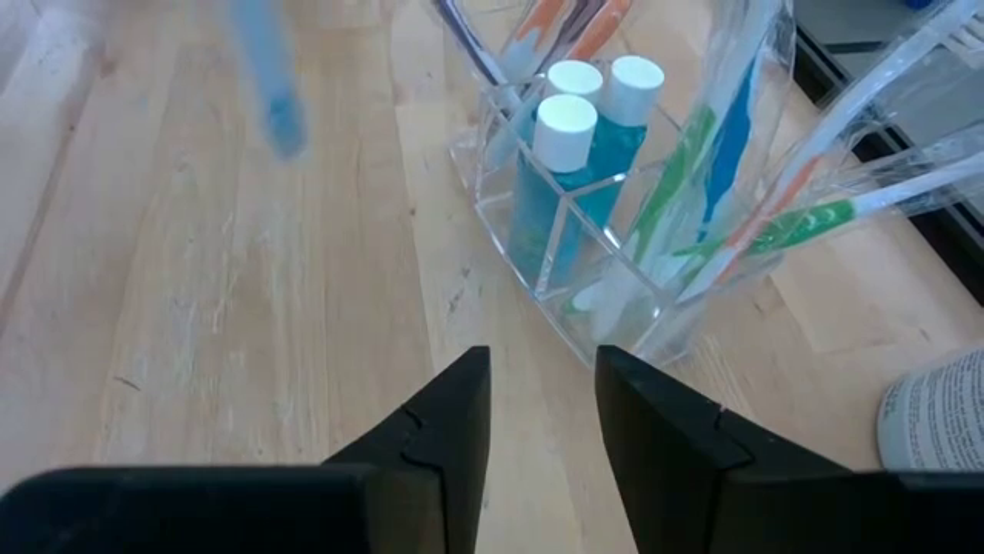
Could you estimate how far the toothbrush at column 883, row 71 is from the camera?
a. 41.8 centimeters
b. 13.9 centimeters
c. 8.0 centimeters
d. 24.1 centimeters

b

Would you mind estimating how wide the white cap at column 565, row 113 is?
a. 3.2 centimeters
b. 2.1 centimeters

b

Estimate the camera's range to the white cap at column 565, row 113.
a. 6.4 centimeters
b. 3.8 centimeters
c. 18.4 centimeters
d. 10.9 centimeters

c

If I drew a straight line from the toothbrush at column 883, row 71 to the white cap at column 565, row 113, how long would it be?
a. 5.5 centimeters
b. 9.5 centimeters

b

